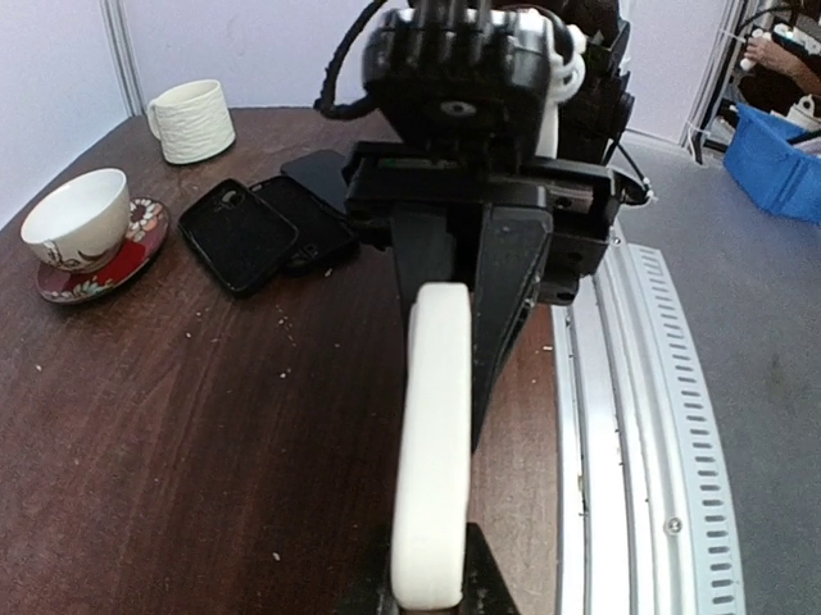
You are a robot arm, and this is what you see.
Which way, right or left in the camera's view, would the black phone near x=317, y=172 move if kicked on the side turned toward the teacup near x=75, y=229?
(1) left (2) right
(2)

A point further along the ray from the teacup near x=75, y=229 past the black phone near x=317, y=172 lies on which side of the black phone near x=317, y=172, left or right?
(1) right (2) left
(1)

